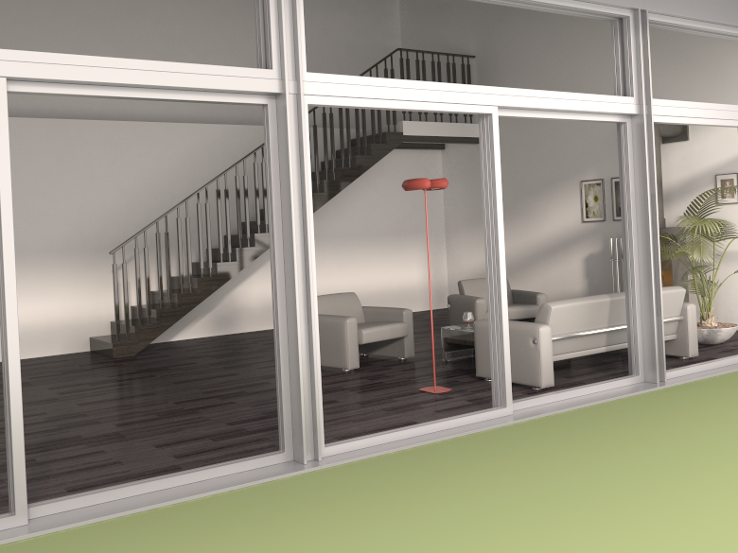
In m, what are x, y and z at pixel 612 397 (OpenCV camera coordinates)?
(1.85, 0.92, 6.38)

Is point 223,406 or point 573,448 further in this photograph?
point 223,406

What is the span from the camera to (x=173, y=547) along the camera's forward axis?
3866 mm

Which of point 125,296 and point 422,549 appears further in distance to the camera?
point 125,296

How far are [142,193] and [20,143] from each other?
1.63m

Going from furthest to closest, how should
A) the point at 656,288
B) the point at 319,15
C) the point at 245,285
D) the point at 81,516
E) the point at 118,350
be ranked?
the point at 319,15 → the point at 245,285 → the point at 118,350 → the point at 656,288 → the point at 81,516

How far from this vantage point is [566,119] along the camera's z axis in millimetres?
6399

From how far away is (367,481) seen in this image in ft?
15.4

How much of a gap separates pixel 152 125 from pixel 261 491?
785 centimetres

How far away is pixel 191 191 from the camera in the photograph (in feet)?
38.5

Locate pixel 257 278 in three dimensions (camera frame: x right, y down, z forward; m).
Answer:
(-1.62, 0.02, 12.31)

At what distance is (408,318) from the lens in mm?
8800

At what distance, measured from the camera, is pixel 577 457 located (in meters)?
4.90

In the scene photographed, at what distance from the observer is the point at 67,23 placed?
11.7 m

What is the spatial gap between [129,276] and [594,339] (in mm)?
6531

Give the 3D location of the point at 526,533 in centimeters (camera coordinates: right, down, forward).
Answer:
(70, 114, 377)

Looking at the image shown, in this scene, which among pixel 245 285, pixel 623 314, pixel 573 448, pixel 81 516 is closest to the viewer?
pixel 81 516

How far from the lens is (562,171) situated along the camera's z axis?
11847mm

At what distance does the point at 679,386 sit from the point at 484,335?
1.65 m

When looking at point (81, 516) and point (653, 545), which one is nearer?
point (653, 545)

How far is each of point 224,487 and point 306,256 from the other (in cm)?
138

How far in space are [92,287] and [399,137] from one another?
4832 mm

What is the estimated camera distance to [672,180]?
10.3m
